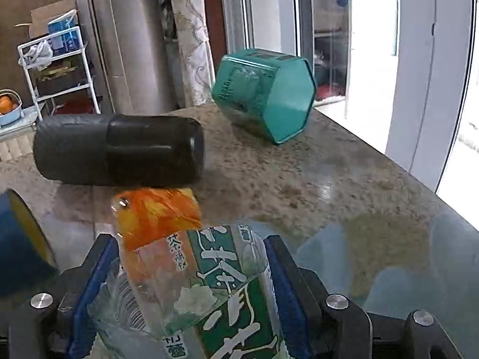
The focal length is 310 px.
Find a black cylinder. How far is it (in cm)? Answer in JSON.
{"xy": [76, 149], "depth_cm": 28.5}
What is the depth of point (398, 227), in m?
0.22
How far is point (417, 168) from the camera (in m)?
0.57
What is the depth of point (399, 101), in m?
0.57
